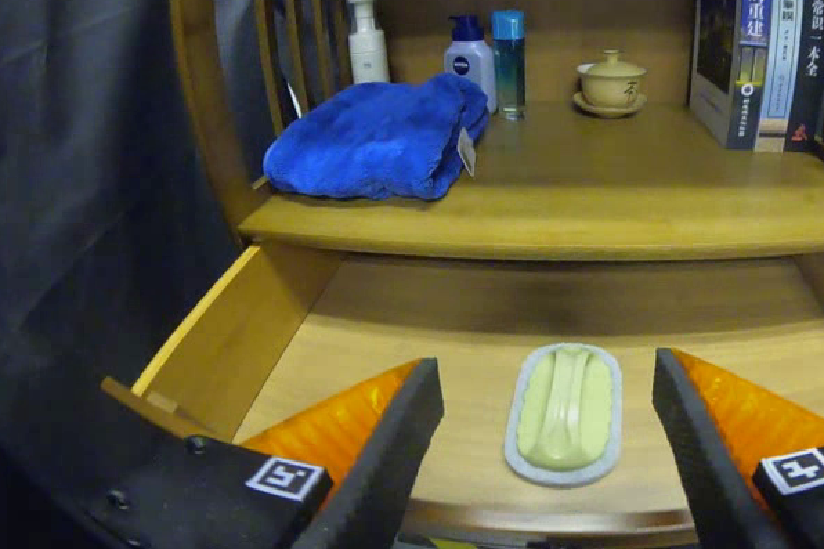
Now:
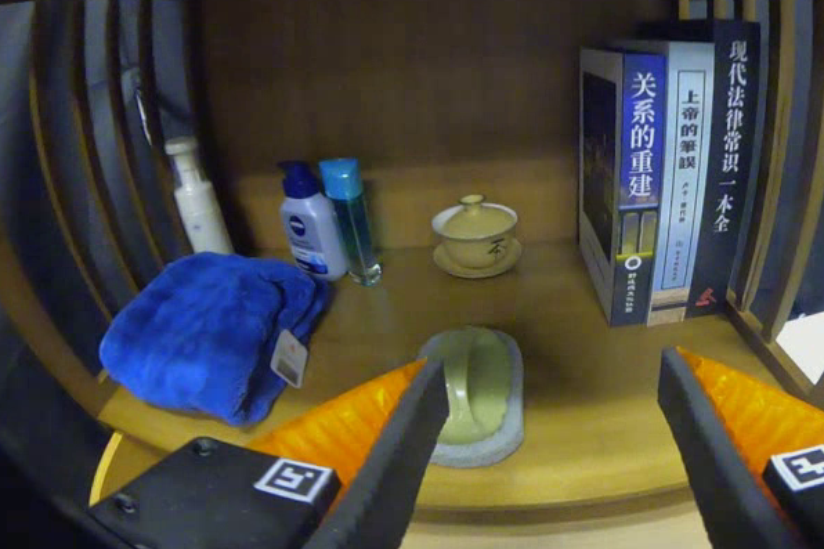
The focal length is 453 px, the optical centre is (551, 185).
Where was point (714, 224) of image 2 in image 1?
[806, 69]
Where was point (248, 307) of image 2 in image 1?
[443, 98]
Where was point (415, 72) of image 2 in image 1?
out of view
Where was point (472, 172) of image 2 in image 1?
[605, 39]
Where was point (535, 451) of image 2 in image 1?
[685, 207]
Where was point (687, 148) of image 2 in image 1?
[787, 6]
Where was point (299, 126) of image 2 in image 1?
out of view
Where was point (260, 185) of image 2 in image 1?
[415, 45]
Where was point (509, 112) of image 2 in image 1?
out of view
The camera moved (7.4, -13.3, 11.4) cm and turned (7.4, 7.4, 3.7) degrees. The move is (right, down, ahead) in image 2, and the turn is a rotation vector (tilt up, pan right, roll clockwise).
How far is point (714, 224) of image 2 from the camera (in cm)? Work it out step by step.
Match in image 1: (806, 69)
Lens distortion: too large to triangulate
Estimated depth ≈ 33.3 cm
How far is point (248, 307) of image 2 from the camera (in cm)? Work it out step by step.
Match in image 1: (443, 98)
Lens distortion: too large to triangulate
Estimated depth ≈ 26.8 cm
